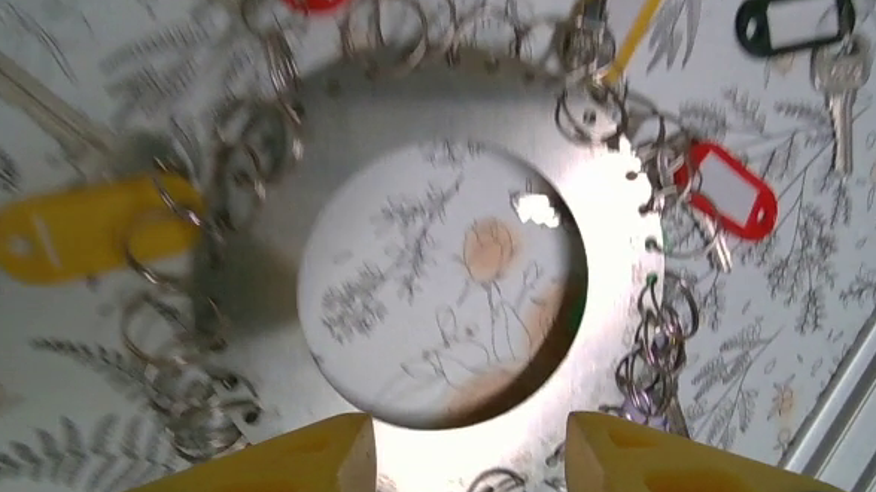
Input: Which way, left or right, would the black key tag at x=794, y=20 travel in the picture if someone kicked it straight at the yellow-tagged key at x=54, y=239?
Output: left
Input: Is the black key tag at x=794, y=20 lost if only the right half of the frame is kept?
Output: no
Input: Is pulling the silver key at x=838, y=72 to the left in the photo a way to move it away from the yellow-tagged key at x=54, y=239?
Output: no
Input: Looking through the wrist camera, on which side of the gripper would you not find the silver key at x=838, y=72: right or left?
Output: left
Input: Does the yellow-tagged key at x=54, y=239 fail to be farther from the camera than the silver key at x=838, y=72?
Output: yes
Input: If a photographer sorted just the silver key at x=838, y=72 and the yellow-tagged key at x=54, y=239 into near and far layers, would the silver key at x=838, y=72 go in the foreground or the background?
Output: the background
